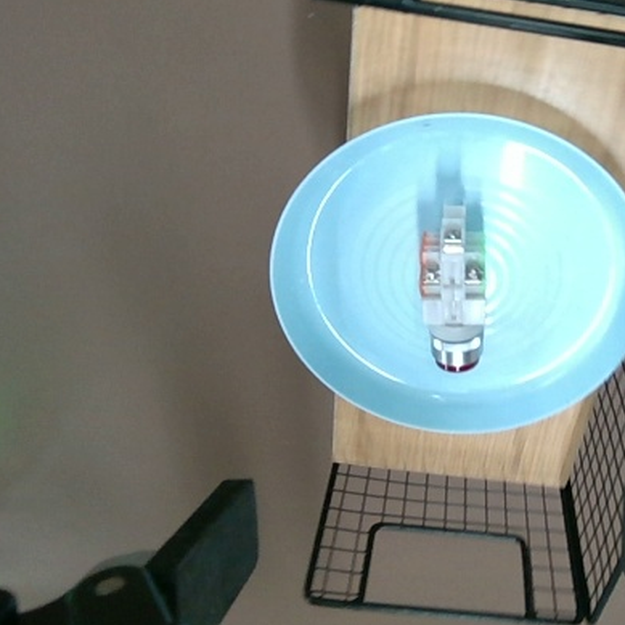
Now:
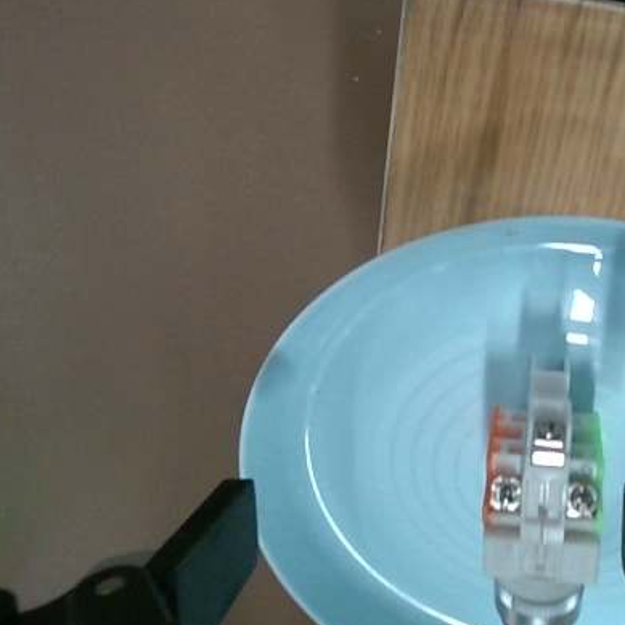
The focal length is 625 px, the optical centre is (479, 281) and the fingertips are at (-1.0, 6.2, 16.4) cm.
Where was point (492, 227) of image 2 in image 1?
[415, 121]
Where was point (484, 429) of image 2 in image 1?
[418, 248]
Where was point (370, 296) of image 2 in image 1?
[344, 168]
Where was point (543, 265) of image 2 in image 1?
[447, 144]
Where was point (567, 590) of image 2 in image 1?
[473, 333]
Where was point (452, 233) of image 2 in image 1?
[391, 126]
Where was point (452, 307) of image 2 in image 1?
[394, 172]
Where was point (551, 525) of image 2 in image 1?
[458, 289]
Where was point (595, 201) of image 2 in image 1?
[474, 105]
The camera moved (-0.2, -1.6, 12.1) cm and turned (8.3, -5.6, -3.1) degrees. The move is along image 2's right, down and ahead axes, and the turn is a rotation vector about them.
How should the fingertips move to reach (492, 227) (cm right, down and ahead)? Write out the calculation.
In image 1: (415, 121)
Lens distortion: small, but there's too little parallax to triangulate reliably
Depth ≈ 14.6 cm
Right of the camera = (x − centre x) × depth ÷ focal length = (492 − 479) × 14.6 ÷ 625 = 0.3 cm
Down from the camera = (y − centre y) × depth ÷ focal length = (227 − 281) × 14.6 ÷ 625 = -1.3 cm
Offset = (right, down, depth) − fingertips = (0.3, -1.3, 14.6) − (-1.0, 6.2, 16.4) = (1.3, -7.5, -1.8) cm
Between the fingers? no
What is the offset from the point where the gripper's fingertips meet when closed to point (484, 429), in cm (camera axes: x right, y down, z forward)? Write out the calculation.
In image 1: (418, 248)
Lens distortion: small
Without the rotation = (418, 248) rotated by (-8.3, 5.6, 3.1) degrees = (479, 337)
Shift in y = 337 − 429 = -92 px
Pixels from centre = 337 − 281 = 56 px
Depth = (focal length × move down − pixels from centre × move ahead) ÷ shift = (625 × (-1.6) − 56 × 12.1) ÷ (-92) = (-1000 − 677.6) ÷ (-92) = -1677.6 ÷ (-92) = 18.2 cm
Right of the camera = (x − centre x) × depth ÷ focal length = (484 − 479) × 18.2 ÷ 625 = 0.1 cm
Down from the camera = (y − centre y) × depth ÷ focal length = (429 − 281) × 18.2 ÷ 625 = 4.3 cm
Offset = (right, down, depth) − fingertips = (0.1, 4.3, 18.2) − (-1.0, 6.2, 16.4) = (1.1, -1.9, 1.8) cm
Between the fingers? no
